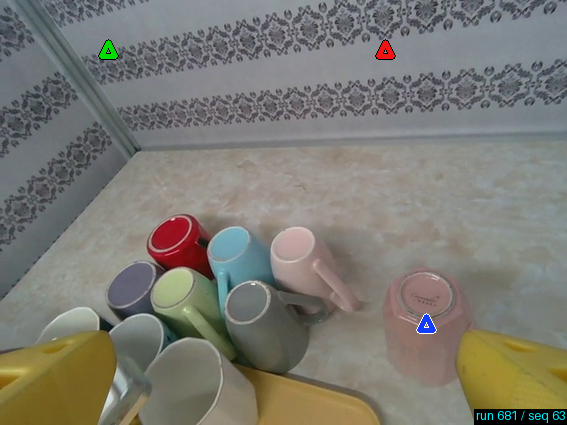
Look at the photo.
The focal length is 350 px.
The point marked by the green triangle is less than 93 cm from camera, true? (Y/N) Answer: Y
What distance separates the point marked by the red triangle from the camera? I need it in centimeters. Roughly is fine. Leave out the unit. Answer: 55
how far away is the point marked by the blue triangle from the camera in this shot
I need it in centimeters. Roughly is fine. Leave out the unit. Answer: 29
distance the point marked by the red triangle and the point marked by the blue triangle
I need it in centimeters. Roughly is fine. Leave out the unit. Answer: 45
